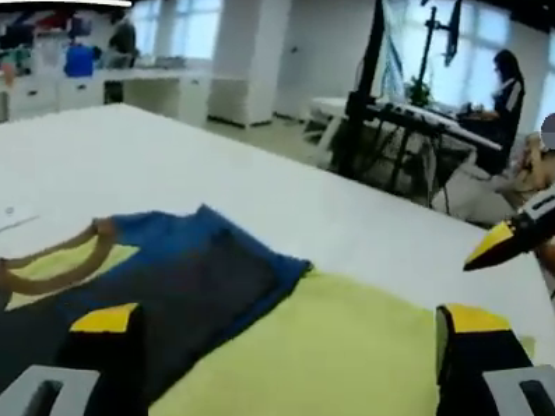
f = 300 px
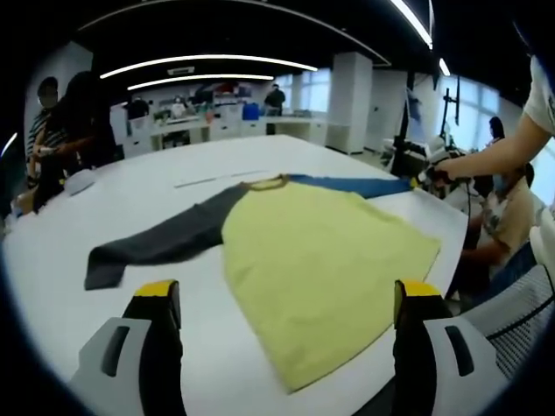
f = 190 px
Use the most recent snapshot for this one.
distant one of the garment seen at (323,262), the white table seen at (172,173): The white table.
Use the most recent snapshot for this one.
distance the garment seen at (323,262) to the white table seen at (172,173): 559 millimetres.
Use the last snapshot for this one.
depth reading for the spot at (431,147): 393 millimetres.
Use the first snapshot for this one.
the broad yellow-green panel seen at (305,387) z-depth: 169 millimetres.
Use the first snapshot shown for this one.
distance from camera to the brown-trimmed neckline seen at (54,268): 199 millimetres.
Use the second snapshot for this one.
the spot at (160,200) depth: 401 millimetres.
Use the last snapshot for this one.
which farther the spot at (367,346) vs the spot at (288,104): The spot at (288,104).
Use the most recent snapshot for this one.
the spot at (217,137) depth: 2218 millimetres.
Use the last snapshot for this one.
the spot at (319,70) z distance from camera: 4019 millimetres.
